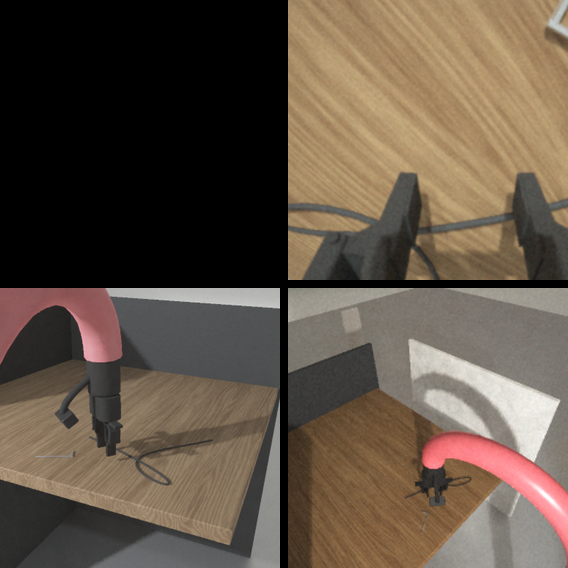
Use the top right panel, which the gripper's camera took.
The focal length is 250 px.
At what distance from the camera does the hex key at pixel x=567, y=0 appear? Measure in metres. 0.066
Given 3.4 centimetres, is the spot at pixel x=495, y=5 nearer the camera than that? No
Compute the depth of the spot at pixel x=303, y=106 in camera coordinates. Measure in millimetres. 110
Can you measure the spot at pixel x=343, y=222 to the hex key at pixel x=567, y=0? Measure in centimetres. 16.7
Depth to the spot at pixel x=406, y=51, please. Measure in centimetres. 8.9
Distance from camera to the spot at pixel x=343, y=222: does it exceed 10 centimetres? Yes
